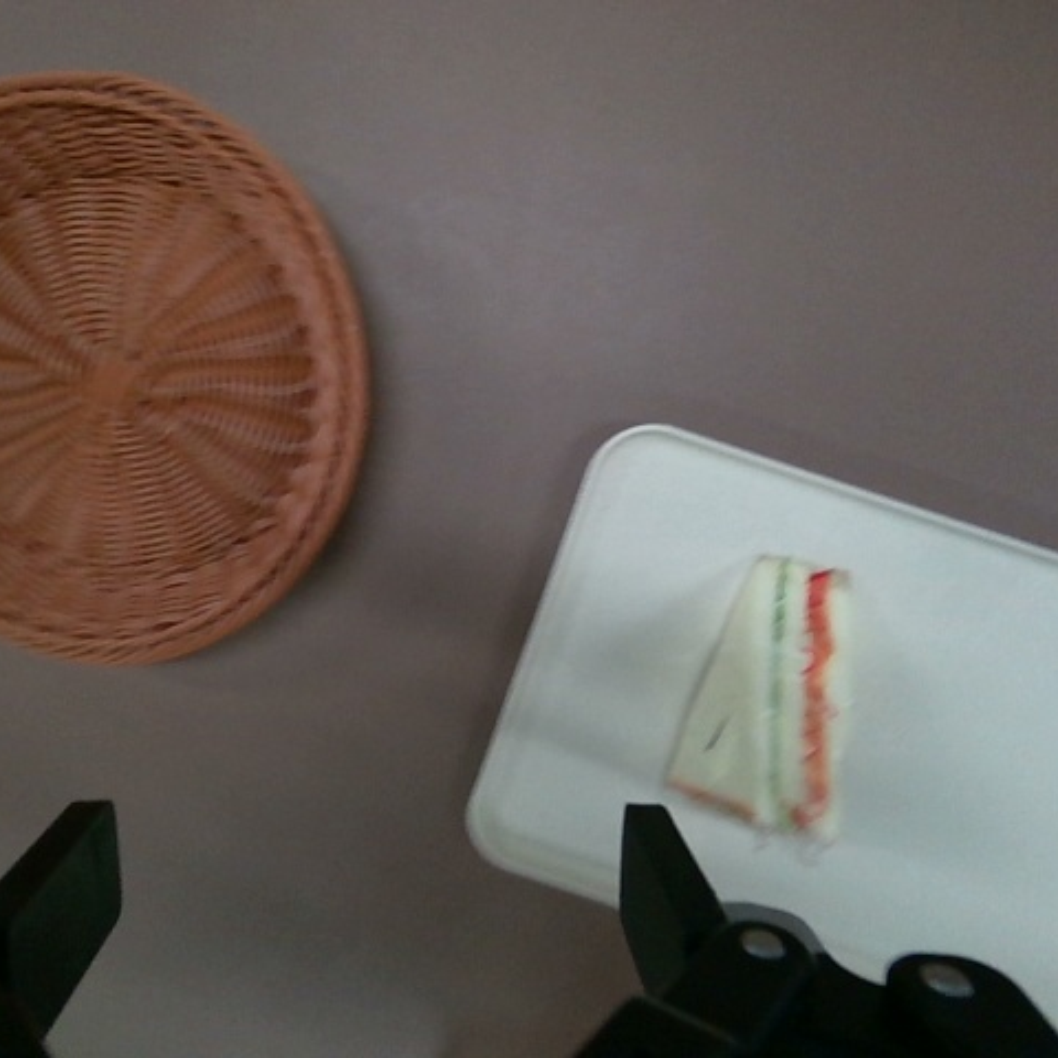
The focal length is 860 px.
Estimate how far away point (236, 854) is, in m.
0.521
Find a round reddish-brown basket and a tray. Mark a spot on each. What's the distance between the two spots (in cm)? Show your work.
Round reddish-brown basket: pixel (93, 340), depth ≈ 46.5 cm
Tray: pixel (990, 776), depth ≈ 46.5 cm
Difference in the image plane ≈ 54.6 cm
Depth difference = 46.5 - 46.5 = 0.0 cm
Straight-line distance = √(difference in the image plane² + depth difference²) = √(54.6² + 0.0²) = 54.6 cm
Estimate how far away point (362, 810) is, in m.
0.508
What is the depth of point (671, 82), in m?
0.427
